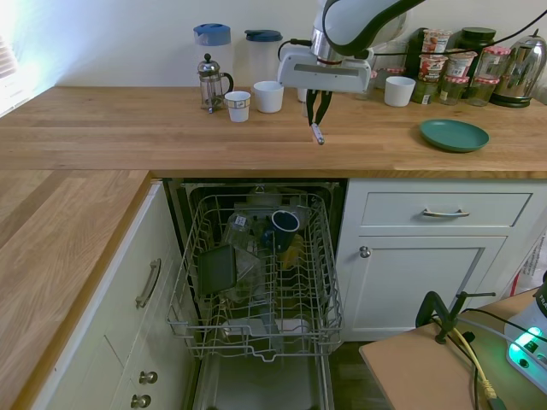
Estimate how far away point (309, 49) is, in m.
0.70
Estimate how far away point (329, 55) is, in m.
0.67
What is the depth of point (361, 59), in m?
0.69
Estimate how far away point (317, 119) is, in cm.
81.3
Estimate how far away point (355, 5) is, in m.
0.51
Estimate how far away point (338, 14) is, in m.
0.52
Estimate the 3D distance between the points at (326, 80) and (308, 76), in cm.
4.1
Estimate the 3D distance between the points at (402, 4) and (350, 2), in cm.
7.7
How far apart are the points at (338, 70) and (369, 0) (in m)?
0.23
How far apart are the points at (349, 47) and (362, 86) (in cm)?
21.7
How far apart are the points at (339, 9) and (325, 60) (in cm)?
17.6
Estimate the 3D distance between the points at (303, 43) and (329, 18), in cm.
16.5
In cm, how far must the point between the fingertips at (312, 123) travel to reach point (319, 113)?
3.8
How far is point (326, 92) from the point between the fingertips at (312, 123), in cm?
9.0
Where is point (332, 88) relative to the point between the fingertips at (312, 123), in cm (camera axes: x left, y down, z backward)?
-3.4, -5.8, 8.2
